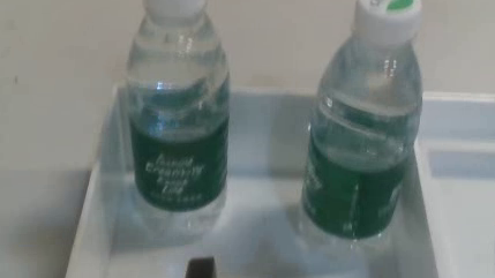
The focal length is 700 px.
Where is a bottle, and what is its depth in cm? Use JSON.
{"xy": [364, 126], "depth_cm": 37.2}
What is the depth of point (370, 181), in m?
0.396
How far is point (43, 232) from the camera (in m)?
0.470
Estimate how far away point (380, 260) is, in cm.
46.2
